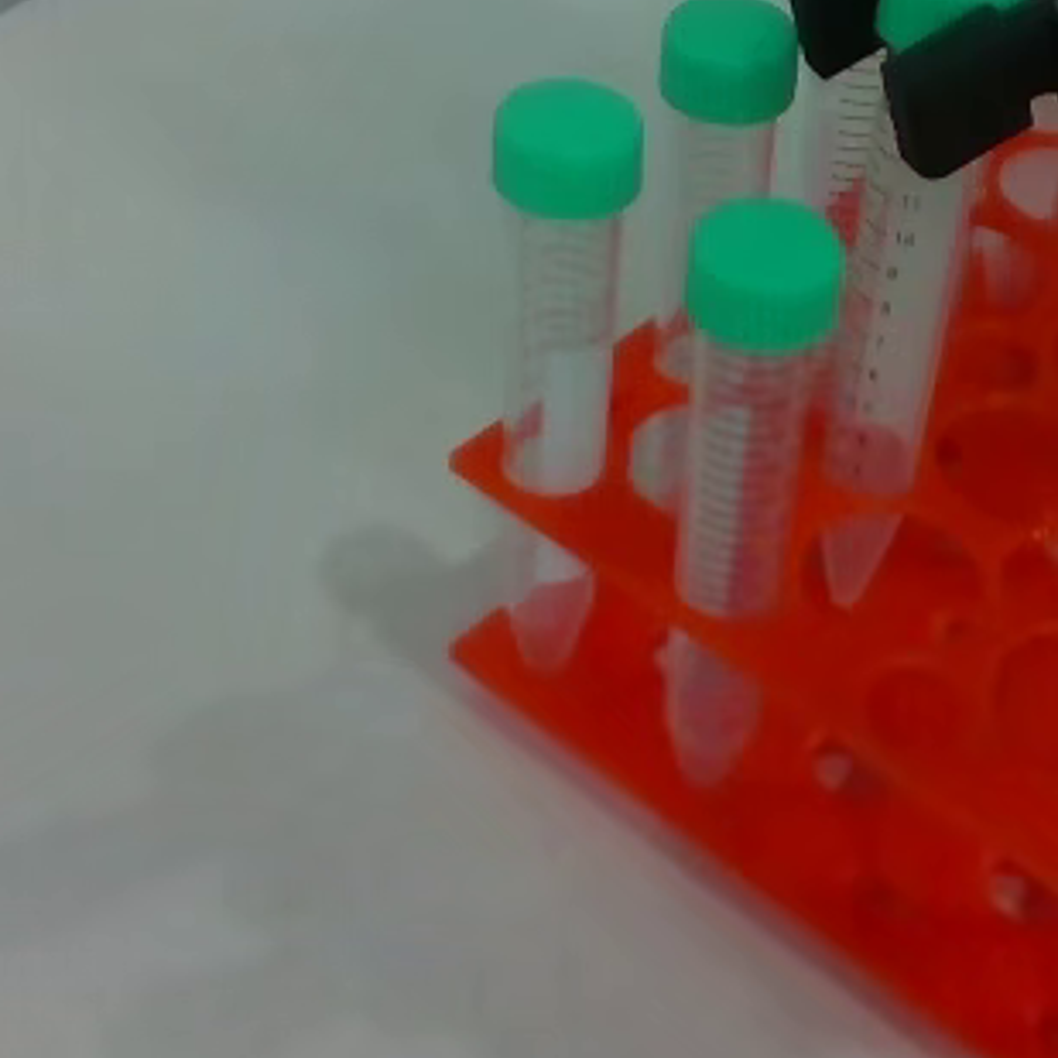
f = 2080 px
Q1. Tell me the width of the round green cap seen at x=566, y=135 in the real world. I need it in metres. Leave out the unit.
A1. 0.019

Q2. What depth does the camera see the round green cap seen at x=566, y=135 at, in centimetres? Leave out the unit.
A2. 27.2

